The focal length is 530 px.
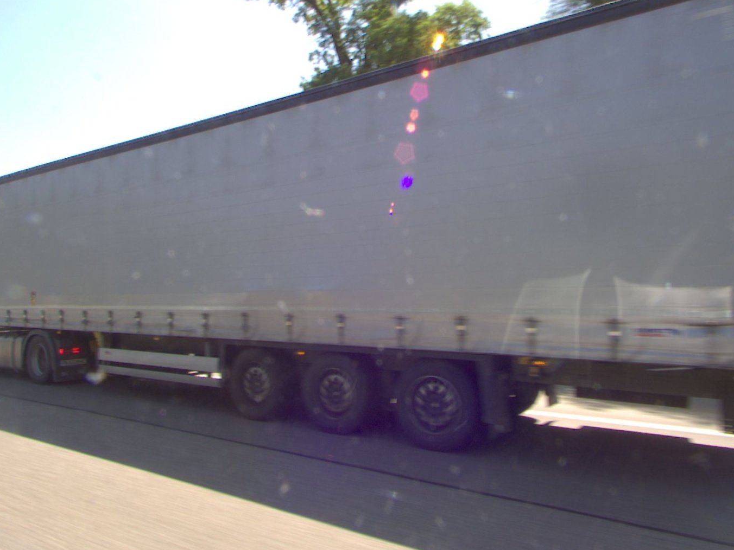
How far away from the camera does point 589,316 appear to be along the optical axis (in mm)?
4615

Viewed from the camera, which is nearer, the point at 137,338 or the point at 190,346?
the point at 190,346

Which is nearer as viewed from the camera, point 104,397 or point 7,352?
point 104,397

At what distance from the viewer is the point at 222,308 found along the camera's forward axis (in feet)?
23.6

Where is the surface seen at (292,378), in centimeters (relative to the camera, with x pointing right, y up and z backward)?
(-91, -123, -650)

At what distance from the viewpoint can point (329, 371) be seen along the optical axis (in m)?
6.91

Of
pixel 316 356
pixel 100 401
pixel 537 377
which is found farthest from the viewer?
pixel 100 401

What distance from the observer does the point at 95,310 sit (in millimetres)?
9039

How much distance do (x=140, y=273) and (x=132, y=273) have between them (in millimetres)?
236

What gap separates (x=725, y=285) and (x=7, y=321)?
1210 centimetres

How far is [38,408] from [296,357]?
4.27 meters

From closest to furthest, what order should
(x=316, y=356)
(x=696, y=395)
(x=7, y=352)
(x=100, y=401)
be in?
(x=696, y=395), (x=316, y=356), (x=100, y=401), (x=7, y=352)

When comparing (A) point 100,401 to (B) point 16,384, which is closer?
(A) point 100,401

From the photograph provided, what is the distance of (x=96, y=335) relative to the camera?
10.5 meters

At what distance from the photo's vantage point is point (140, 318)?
27.1 ft

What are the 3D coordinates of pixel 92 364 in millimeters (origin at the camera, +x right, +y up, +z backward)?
(-5200, -1639, -9992)

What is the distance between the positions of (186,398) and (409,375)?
14.3 ft

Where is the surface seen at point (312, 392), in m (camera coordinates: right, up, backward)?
(-0.68, -1.43, -6.67)

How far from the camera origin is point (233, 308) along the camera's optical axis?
709 centimetres

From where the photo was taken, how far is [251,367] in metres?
7.15

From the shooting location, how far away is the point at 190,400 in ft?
28.0

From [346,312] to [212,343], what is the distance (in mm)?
3155

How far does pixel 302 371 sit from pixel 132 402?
11.7ft
